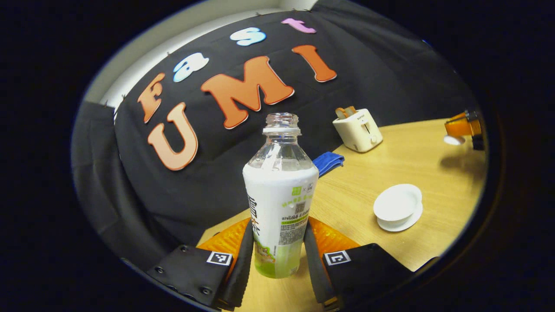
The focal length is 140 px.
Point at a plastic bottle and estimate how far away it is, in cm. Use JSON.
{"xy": [280, 171], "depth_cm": 9.4}
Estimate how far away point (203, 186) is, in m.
0.657
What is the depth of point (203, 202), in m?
0.666
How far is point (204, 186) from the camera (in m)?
0.658
